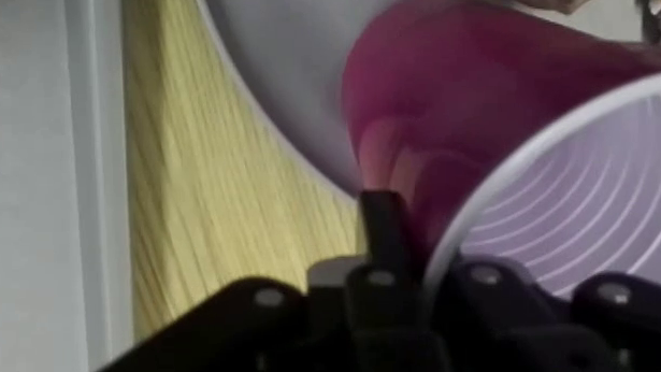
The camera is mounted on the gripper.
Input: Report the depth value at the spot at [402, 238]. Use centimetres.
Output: 14.2 cm
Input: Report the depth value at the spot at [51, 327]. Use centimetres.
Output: 27.7 cm
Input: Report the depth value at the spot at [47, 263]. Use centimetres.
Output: 26.6 cm
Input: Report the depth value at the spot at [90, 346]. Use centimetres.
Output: 27.9 cm
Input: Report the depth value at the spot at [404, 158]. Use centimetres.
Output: 16.7 cm
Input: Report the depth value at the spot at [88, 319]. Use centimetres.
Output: 27.5 cm
